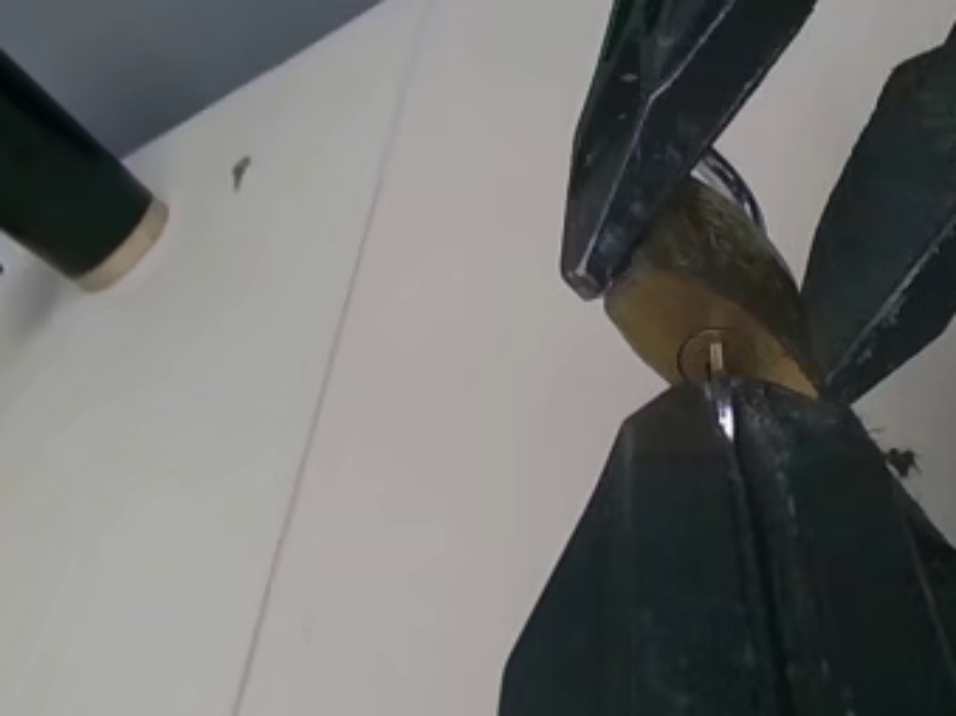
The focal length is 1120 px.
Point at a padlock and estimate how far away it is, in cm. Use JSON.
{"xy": [700, 300], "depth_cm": 10.5}
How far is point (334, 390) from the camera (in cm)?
39.8
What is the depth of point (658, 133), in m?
0.10
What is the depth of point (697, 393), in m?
0.09
